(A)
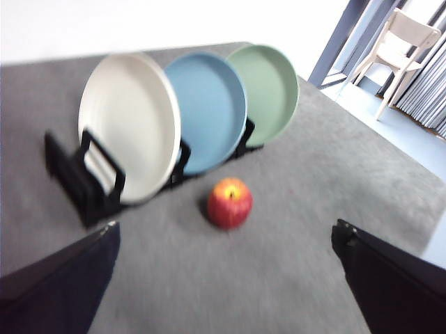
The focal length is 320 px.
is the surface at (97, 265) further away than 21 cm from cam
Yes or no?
no
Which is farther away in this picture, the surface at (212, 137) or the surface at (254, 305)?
the surface at (212, 137)
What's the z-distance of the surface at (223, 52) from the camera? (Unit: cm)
roughly 97.0 cm
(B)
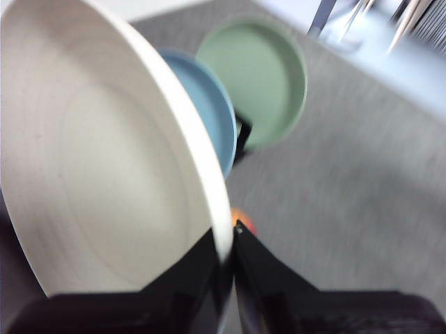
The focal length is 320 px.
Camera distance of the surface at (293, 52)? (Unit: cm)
roughly 45.7 cm
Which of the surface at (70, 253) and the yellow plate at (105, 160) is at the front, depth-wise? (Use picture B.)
the yellow plate at (105, 160)
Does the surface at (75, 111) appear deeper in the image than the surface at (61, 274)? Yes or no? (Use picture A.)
yes
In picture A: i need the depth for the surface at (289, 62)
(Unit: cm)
roughly 61.5 cm
